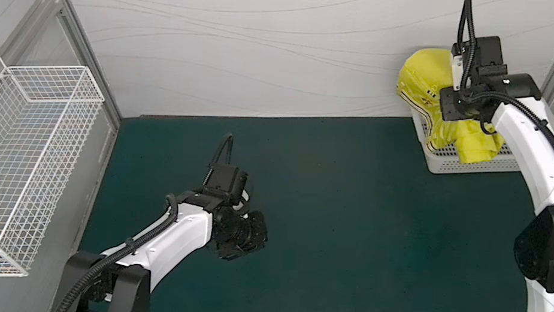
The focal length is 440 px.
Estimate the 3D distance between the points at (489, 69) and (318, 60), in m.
0.507
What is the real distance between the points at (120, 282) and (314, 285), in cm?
53.0
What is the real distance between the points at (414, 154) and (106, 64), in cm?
81.0
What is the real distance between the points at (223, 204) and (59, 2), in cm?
63.7
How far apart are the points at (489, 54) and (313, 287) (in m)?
0.569
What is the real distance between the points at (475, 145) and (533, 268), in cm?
34.1
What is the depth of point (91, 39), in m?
1.062
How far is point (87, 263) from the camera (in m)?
0.480
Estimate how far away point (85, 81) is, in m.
0.776
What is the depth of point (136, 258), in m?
0.504
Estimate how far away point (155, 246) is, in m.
0.537
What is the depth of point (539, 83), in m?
1.174
